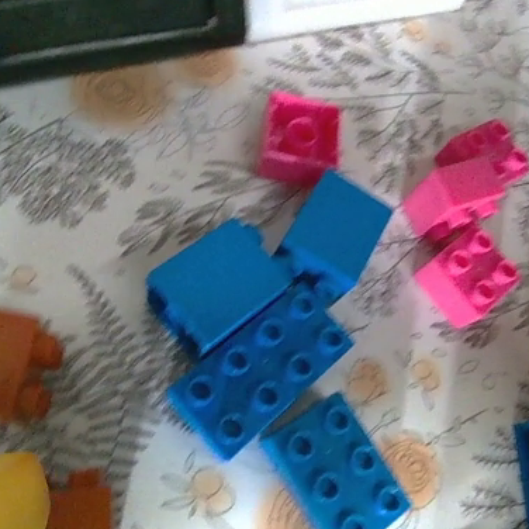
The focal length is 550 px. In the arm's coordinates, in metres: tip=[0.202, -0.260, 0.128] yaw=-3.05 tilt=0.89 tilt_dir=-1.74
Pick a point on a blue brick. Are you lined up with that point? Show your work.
Blue brick: at (325, 457)
Going straight down, the gripper lands at: (219, 490)
Error right in the picture ≈ 0.033 m
Error up in the picture ≈ 0.010 m
Picture right, in the arm's axes = (cos(yaw), sin(yaw)) = (cos(-3.05), sin(-3.05)) = (-0.996, -0.091)
Picture up, in the arm's axes = (-sin(yaw), cos(yaw)) = (0.091, -0.996)
Move = error right · picture right + error up · picture up = 0.033 · (-0.996, -0.091) + 0.010 · (0.091, -0.996) = (-0.032, -0.013) m
Goal = tip + move = (0.202, -0.260) + (-0.032, -0.013) = (0.170, -0.273) m
Distance to move = √((-0.032)² + (-0.013)²) = 0.035 m
Lined up (within 0.02 m)? 0.035 ≥ 0.02, so no
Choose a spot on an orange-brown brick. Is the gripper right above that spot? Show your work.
Orange-brown brick: at (3, 355)
Going straight down, the gripper lands at: (219, 490)
Error right in the picture ≈ -0.070 m
Error up in the picture ≈ 0.037 m
Picture right, in the arm's axes = (cos(yaw), sin(yaw)) = (cos(-3.05), sin(-3.05)) = (-0.996, -0.091)
Picture up, in the arm's axes = (-sin(yaw), cos(yaw)) = (0.091, -0.996)
Move = error right · picture right + error up · picture up = -0.070 · (-0.996, -0.091) + 0.037 · (0.091, -0.996) = (0.073, -0.030) m
Goal = tip + move = (0.202, -0.260) + (0.073, -0.030) = (0.275, -0.290) m
Distance to move = √(0.073² + (-0.030)²) = 0.079 m
Lined up (within 0.02 m)? 0.079 ≥ 0.02, so no
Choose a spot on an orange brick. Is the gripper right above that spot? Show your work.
Orange brick: at (79, 528)
Going straight down, the gripper lands at: (219, 490)
Error right in the picture ≈ -0.042 m
Error up in the picture ≈ -0.010 m
Picture right, in the arm's axes = (cos(yaw), sin(yaw)) = (cos(-3.05), sin(-3.05)) = (-0.996, -0.091)
Picture up, in the arm's axes = (-sin(yaw), cos(yaw)) = (0.091, -0.996)
Move = error right · picture right + error up · picture up = -0.042 · (-0.996, -0.091) + (-0.010) · (0.091, -0.996) = (0.041, 0.014) m
Goal = tip + move = (0.202, -0.260) + (0.041, 0.014) = (0.243, -0.246) m
Distance to move = √(0.041² + 0.014²) = 0.043 m
Lined up (within 0.02 m)? 0.043 ≥ 0.02, so no
